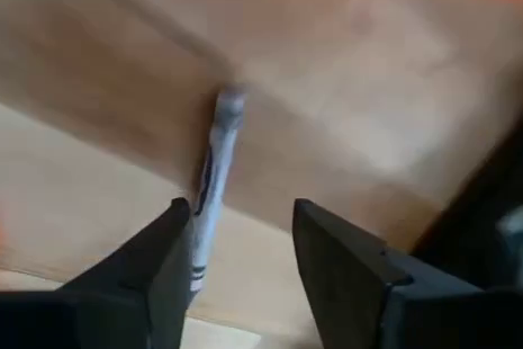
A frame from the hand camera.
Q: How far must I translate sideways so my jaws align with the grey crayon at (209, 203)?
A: Left: 1.2 cm
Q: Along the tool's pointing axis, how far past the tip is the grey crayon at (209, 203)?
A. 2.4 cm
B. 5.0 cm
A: A. 2.4 cm
